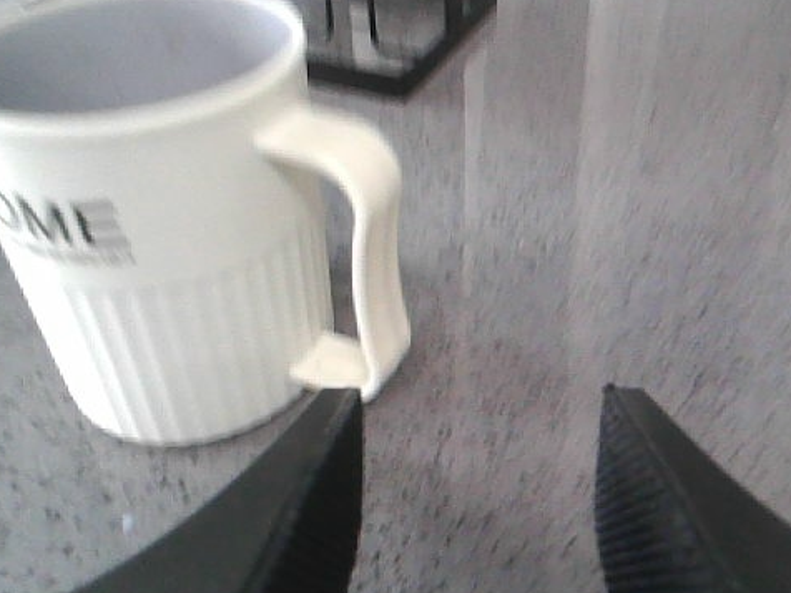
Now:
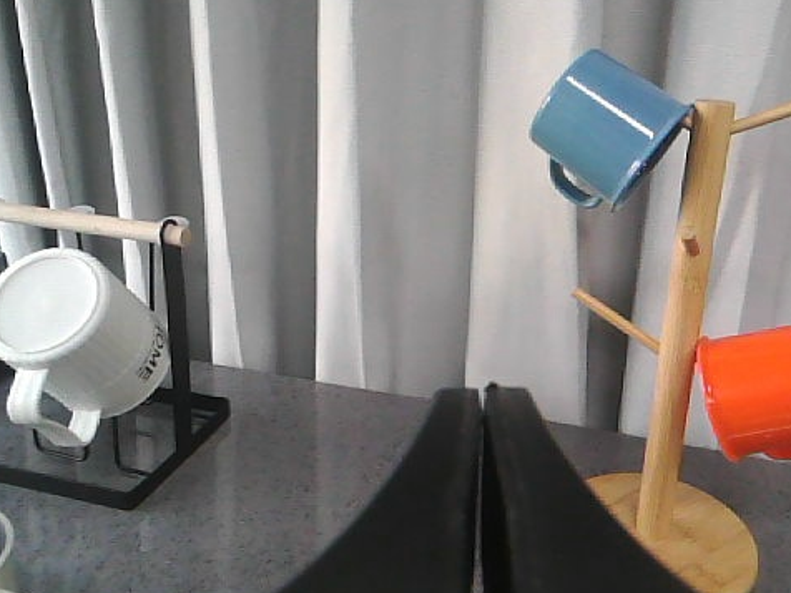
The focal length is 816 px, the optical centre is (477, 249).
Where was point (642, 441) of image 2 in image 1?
out of view
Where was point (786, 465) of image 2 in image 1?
out of view
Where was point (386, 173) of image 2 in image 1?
out of view
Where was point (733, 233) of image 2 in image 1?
out of view
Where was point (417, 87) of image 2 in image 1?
out of view
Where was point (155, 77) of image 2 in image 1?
out of view
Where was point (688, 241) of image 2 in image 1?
out of view
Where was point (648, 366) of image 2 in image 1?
out of view
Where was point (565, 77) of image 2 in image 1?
out of view
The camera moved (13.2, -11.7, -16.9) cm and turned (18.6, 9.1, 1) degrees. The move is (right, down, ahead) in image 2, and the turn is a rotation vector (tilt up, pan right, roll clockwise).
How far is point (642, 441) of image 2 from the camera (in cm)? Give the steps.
Same point in image 1: out of view, so can't triangulate
Estimated depth ≈ 66.2 cm
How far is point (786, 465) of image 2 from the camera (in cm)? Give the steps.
Same point in image 1: out of view, so can't triangulate
Estimated depth ≈ 63.2 cm
